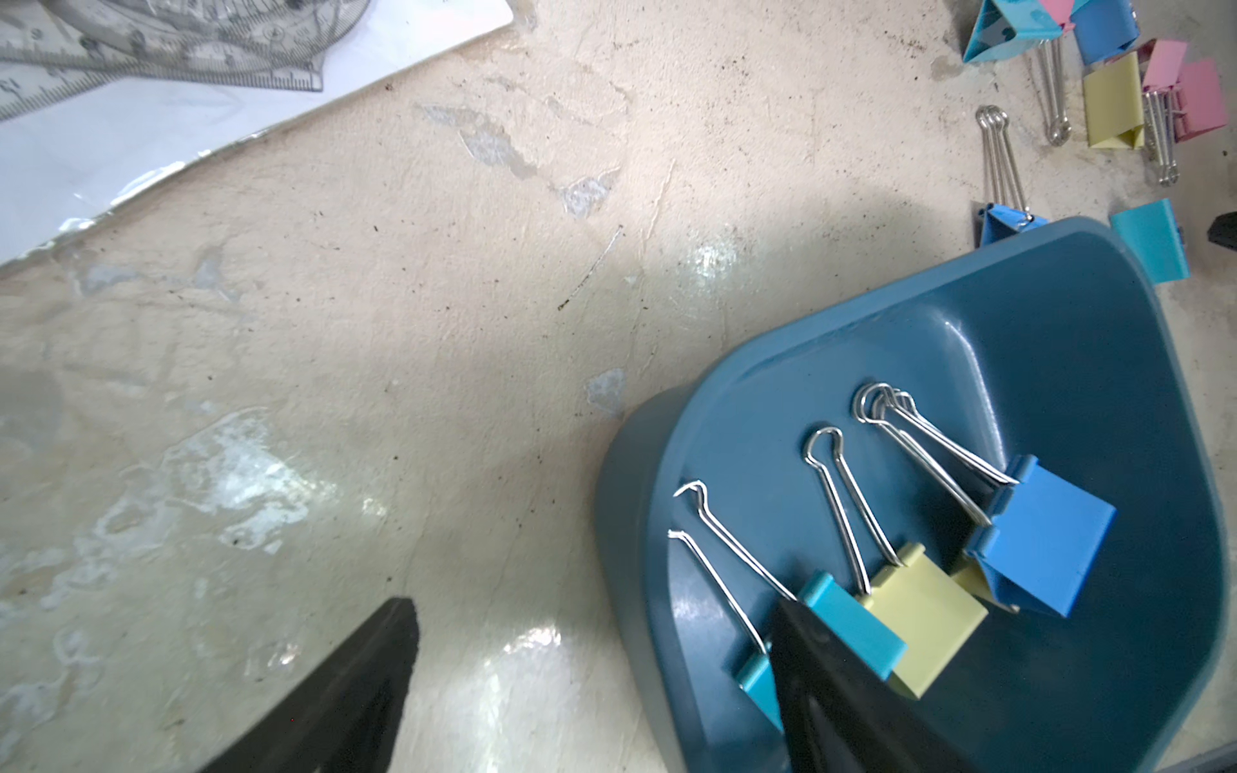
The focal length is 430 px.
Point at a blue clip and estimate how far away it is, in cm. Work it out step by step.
Pixel: (1007, 38)
Edges: (973, 31), (1058, 25)
Size in the image = sqrt((1058 - 973)**2 + (31 - 25)**2) = 85 px
Real size ~ 4.5 cm
Distance = focal length * real size / size in the image = 430 * 4.5 / 85 = 22.8 cm
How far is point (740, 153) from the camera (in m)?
0.181
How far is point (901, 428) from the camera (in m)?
0.193
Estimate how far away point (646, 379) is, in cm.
15.5
